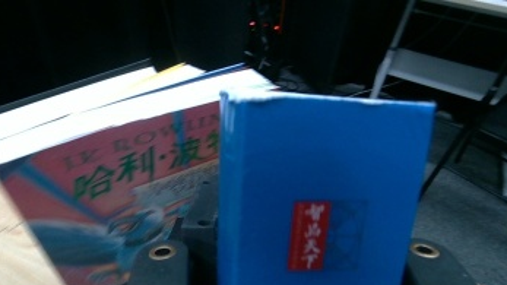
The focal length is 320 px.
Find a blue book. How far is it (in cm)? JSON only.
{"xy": [325, 219], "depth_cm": 5.7}
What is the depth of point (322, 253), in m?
0.058
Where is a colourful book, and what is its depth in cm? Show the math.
Pixel: (105, 198)
Opposite edges: (31, 229), (256, 71)
Size in the image = √((256 − 31)² + (229 − 71)²) = 275 px
Actual size ≈ 17.2 cm
Distance from the camera = focal length × actual size / size in the image = 320 × 17.2 / 275 = 20.0 cm
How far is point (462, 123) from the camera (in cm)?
185.1
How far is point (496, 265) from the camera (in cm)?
116.4
